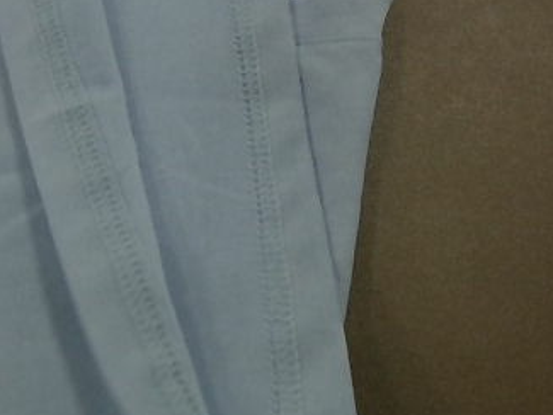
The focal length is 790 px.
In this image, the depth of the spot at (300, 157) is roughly 9.3 in.
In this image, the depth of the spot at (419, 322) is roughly 8.4 in.
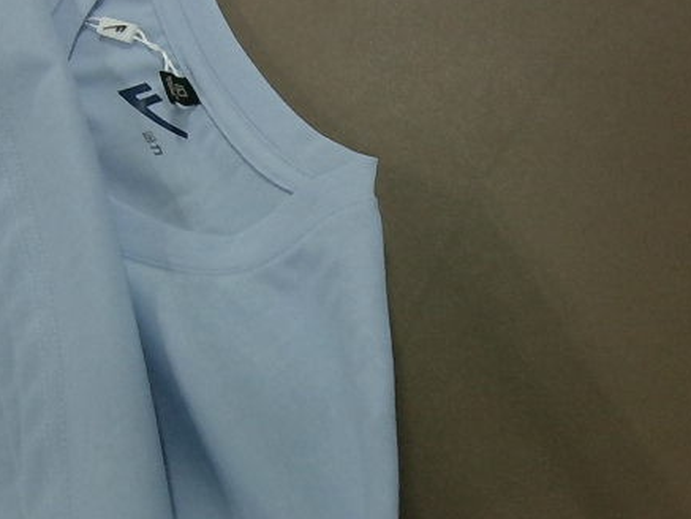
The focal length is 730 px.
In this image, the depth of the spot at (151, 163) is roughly 10.9 in.
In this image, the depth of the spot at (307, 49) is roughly 11.4 in.
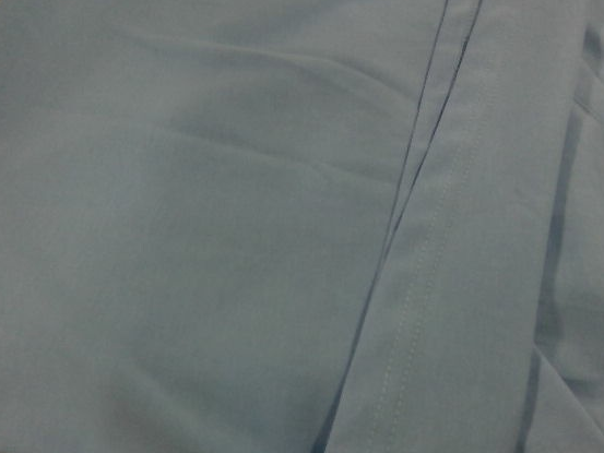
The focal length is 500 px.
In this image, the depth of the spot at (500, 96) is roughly 9.2 in.
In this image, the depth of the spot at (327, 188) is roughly 8.5 in.
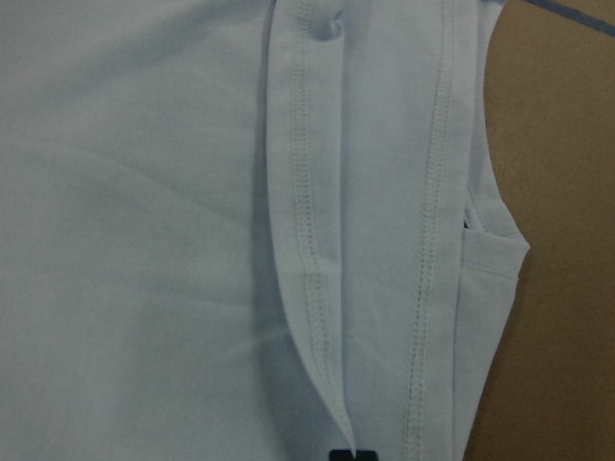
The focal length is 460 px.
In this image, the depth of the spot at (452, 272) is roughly 8.4 in.
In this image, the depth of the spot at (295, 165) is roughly 8.8 in.
